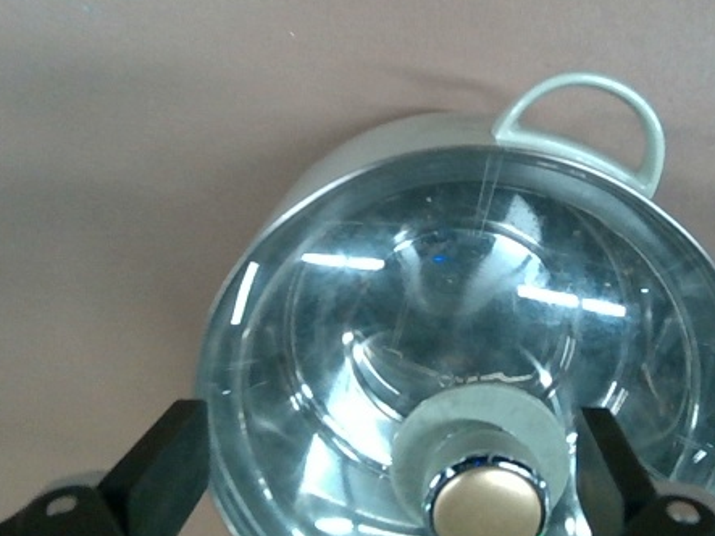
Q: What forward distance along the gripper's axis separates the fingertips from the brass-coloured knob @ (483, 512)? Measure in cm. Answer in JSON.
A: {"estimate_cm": 4.1}
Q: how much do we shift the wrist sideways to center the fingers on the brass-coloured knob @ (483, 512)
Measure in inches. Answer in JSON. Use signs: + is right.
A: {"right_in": 1.1}
